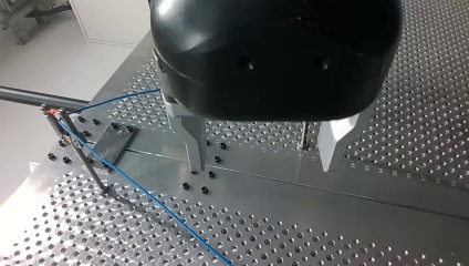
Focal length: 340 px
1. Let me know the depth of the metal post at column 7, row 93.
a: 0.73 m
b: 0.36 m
a: 0.73 m
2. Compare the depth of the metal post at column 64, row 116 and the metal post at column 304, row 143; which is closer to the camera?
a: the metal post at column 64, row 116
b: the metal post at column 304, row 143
a: the metal post at column 64, row 116
